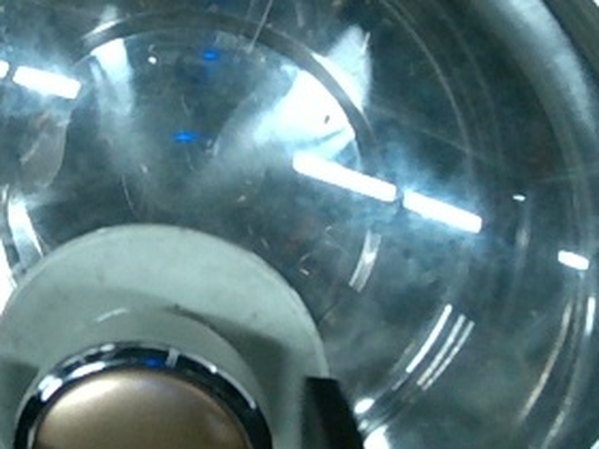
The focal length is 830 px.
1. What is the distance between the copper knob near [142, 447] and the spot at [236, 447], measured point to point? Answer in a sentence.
The distance of the copper knob near [142, 447] from the spot at [236, 447] is about 1.6 centimetres.
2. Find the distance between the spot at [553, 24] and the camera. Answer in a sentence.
The camera sees the spot at [553, 24] at a depth of 18.7 centimetres.
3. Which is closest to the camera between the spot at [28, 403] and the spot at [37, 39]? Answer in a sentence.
From the camera's viewpoint, the closer of the spot at [28, 403] and the spot at [37, 39] is the spot at [28, 403].
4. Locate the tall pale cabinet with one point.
I don't see the tall pale cabinet anywhere in the frame.
